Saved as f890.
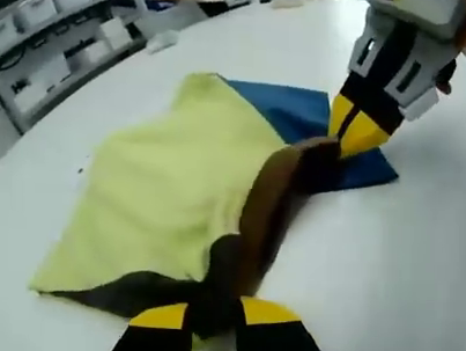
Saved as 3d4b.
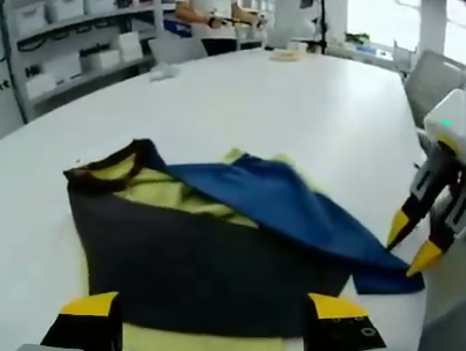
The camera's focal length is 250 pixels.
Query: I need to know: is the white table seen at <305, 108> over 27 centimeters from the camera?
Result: yes
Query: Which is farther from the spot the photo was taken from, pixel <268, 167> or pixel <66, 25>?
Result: pixel <66, 25>
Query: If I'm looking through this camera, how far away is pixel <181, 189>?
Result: roughly 30.4 centimeters
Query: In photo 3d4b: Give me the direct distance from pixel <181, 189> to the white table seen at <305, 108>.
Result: roughly 44.7 centimeters
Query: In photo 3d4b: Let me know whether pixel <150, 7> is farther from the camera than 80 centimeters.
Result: yes
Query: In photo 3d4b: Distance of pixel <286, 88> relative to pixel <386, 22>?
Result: roughly 509.0 centimeters
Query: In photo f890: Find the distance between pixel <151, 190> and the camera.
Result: roughly 19.8 centimeters
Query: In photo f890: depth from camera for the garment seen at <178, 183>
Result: roughly 19.8 centimeters
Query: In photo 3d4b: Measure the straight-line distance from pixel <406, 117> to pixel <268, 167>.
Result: roughly 58.3 centimeters
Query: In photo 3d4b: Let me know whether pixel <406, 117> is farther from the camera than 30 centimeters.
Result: yes
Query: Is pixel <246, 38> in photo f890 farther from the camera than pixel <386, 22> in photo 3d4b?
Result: no
